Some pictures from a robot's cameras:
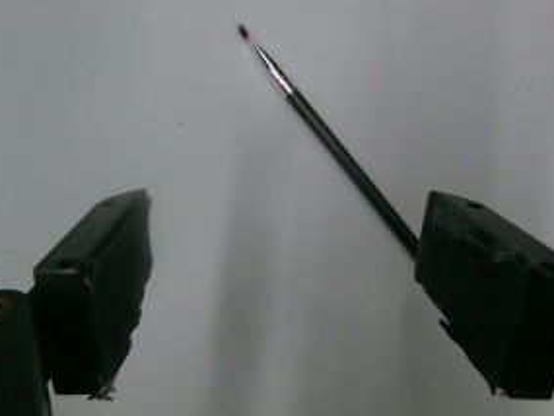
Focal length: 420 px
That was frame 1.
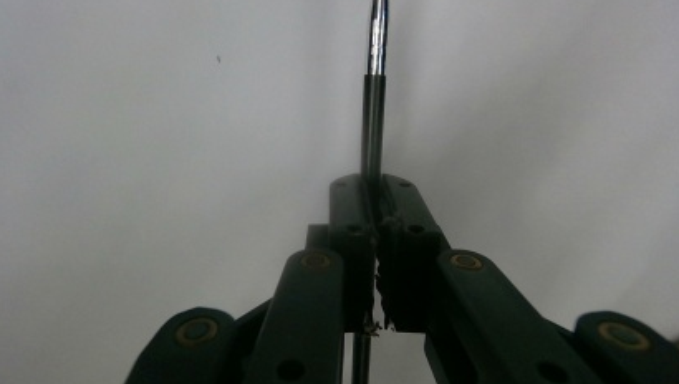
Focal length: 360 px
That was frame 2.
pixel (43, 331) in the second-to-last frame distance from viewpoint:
0.066 m
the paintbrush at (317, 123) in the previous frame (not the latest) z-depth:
0.174 m
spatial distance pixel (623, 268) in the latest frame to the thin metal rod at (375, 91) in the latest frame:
0.125 m
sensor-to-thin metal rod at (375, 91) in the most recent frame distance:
0.093 m
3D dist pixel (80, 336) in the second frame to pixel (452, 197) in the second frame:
0.148 m
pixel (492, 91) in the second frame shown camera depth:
0.123 m
